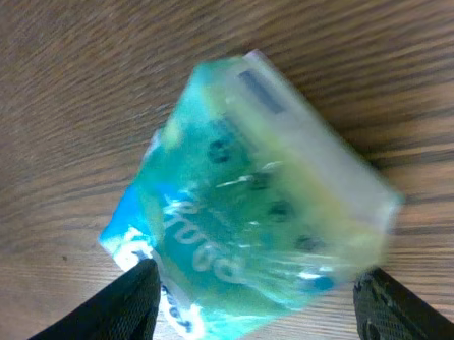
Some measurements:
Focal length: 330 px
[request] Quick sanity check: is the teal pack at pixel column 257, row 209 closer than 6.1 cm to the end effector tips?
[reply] yes
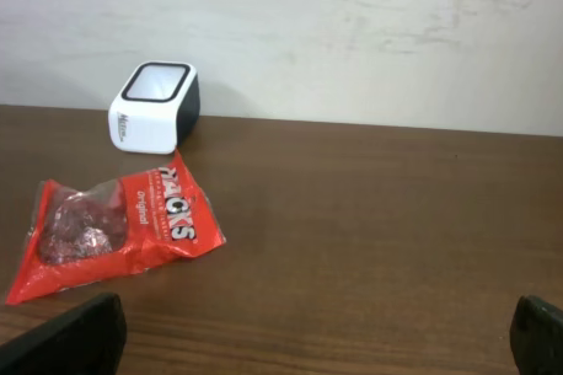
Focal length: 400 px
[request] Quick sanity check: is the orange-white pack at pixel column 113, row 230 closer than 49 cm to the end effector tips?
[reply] yes
